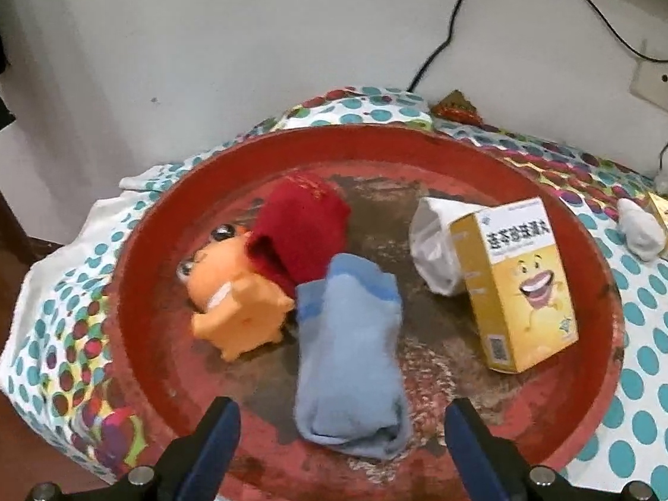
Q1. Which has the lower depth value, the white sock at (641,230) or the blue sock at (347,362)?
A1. The blue sock, I think.

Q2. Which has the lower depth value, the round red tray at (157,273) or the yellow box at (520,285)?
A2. The yellow box, I think.

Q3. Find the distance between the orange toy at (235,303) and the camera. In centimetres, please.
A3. 16.8 centimetres from the camera.

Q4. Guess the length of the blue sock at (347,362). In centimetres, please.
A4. 10.0 centimetres, roughly.

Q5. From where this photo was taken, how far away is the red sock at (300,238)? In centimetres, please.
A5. It's about 18.6 centimetres away.

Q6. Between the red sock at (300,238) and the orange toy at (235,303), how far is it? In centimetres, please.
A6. That's roughly 4.8 centimetres.

